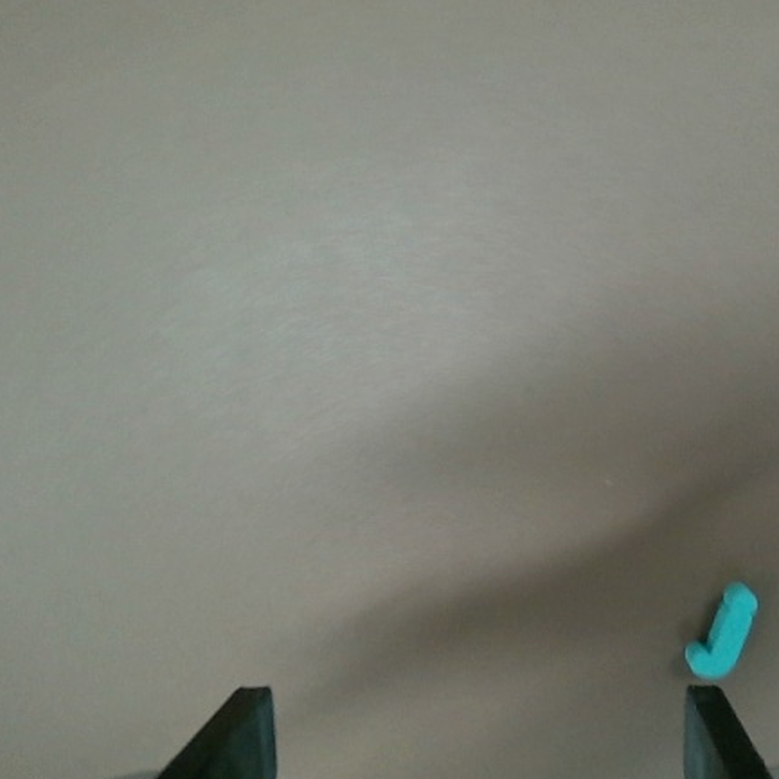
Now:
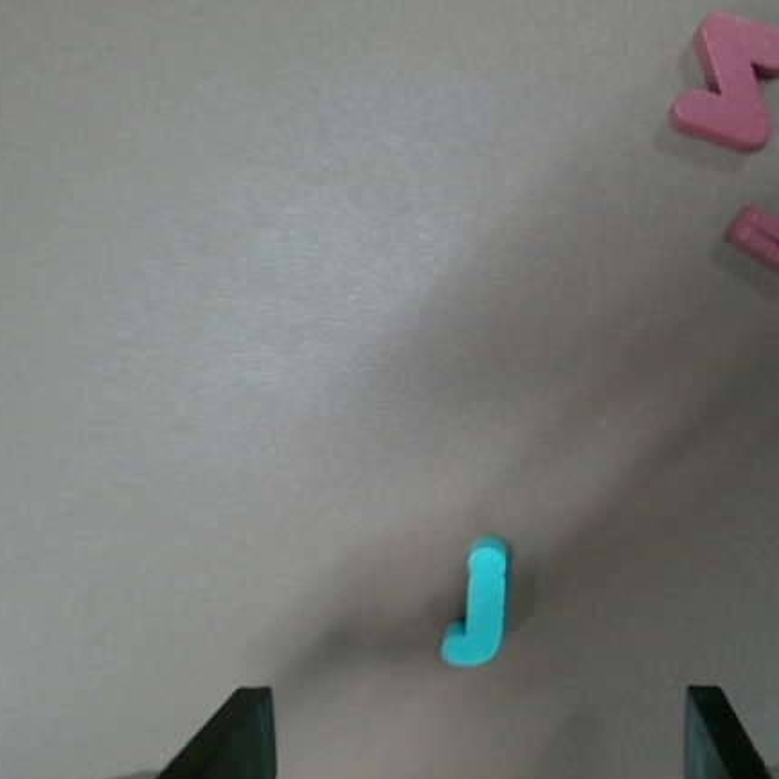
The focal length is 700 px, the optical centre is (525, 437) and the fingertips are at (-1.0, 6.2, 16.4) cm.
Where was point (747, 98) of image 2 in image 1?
out of view
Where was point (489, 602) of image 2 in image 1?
[735, 634]
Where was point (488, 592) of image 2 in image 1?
[738, 626]
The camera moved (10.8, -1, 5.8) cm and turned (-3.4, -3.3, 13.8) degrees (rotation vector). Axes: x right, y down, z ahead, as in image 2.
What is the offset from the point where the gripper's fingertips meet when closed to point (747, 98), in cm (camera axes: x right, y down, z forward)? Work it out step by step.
Match in image 1: out of view, so can't triangulate
Depth: about 15.9 cm
Right of the camera = (x - centre x) * depth / focal length = (747 - 525) * 15.9 / 700 = 5.0 cm
Down from the camera = (y - centre y) * depth / focal length = (98 - 437) * 15.9 / 700 = -7.7 cm
Offset = (right, down, depth) - fingertips = (5.0, -7.7, 15.9) - (-1.0, 6.2, 16.4) = (6.0, -13.9, -0.5) cm
Would the fingertips close on that exact spot? no
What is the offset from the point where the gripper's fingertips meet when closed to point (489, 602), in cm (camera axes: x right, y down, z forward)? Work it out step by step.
Match in image 1: (735, 634)
Lens distortion: small
With the camera's turn undone = (735, 634) rotated by (3.4, 3.3, -13.8) degrees = (813, 533)
Parallax in x = 813 - 489 = 324 px
Pixels from centre = 813 - 525 = 288 px
Depth = (focal length * move right - pixels from centre * move ahead) / parallax = (700 * 10.8 - 288 * 5.8) / 324 = (7560 - 1670.4) / 324 = 5889.6 / 324 = 18.2 cm
Right of the camera = (x - centre x) * depth / focal length = (489 - 525) * 18.2 / 700 = -0.9 cm
Down from the camera = (y - centre y) * depth / focal length = (602 - 437) * 18.2 / 700 = 4.3 cm
Offset = (right, down, depth) - fingertips = (-0.9, 4.3, 18.2) - (-1.0, 6.2, 16.4) = (0.1, -1.9, 1.8) cm
Would the fingertips close on that exact spot? no
